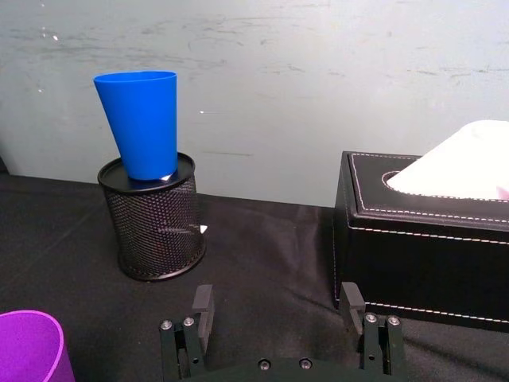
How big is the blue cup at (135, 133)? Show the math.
Physical size ≈ 9.3 cm
Edges: (135, 72), (135, 179)
Size in the image = 179 − 72 = 107 px
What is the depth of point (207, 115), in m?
0.665
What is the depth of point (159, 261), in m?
0.284
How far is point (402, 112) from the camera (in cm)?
57.3
